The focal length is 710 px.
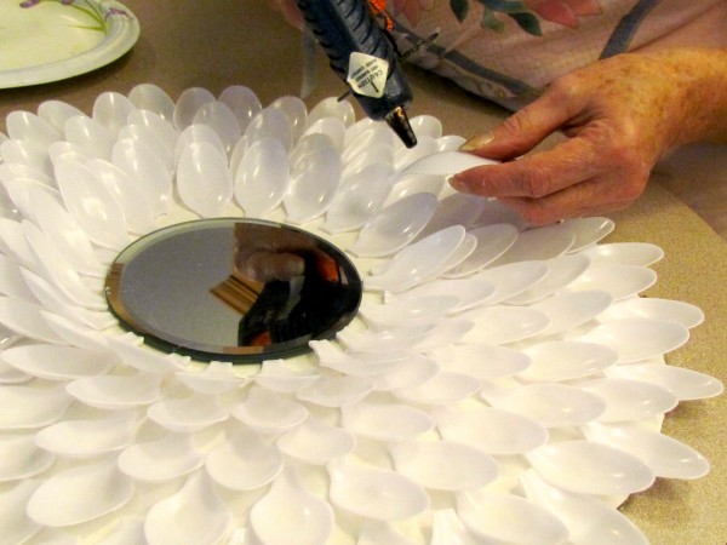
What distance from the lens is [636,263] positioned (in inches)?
20.9

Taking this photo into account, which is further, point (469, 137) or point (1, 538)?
point (469, 137)

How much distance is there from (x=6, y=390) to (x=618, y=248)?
42 cm

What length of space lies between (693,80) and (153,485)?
547 mm

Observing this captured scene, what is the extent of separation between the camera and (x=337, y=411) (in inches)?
15.3

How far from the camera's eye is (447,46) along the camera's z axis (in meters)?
0.81

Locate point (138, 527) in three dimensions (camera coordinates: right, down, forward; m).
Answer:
(-0.10, 0.12, 0.32)

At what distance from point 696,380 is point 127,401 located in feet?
1.09

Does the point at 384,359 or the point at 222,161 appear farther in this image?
the point at 222,161

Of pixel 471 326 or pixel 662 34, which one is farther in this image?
pixel 662 34

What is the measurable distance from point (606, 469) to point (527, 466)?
0.04 m

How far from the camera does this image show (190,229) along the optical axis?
531 millimetres

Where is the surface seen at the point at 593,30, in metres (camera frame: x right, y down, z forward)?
(0.24, -0.25, 0.74)

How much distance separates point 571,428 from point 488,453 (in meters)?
0.06

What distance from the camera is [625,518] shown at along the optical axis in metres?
0.35

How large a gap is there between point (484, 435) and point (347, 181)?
28cm

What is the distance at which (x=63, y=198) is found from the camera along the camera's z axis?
0.51 m

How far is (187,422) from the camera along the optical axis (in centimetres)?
35

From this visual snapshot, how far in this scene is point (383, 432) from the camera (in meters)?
0.37

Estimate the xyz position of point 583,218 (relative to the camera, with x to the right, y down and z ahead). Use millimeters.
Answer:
(174, -43, 561)

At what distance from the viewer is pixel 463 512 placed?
0.34 m

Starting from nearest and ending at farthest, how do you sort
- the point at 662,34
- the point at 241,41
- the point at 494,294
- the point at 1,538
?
the point at 1,538, the point at 494,294, the point at 662,34, the point at 241,41

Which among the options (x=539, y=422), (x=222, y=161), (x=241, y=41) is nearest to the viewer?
(x=539, y=422)
